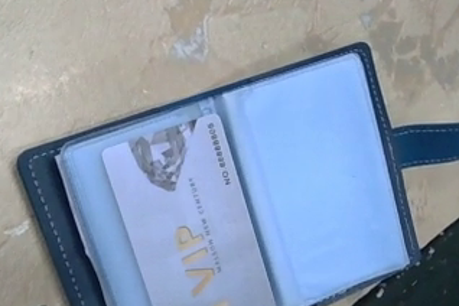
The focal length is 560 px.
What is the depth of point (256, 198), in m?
0.226
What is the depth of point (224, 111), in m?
0.218
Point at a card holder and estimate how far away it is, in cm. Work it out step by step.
Pixel: (319, 152)
Opposite edges: (237, 83), (321, 303)
Size in the image = sqrt((321 - 237)^2 + (303 - 83)^2) = 235 px
Actual size: about 10.0 cm
Depth = focal length * actual size / size in the image = 560 * 10.0 / 235 = 23.8 cm
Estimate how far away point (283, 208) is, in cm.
23.3
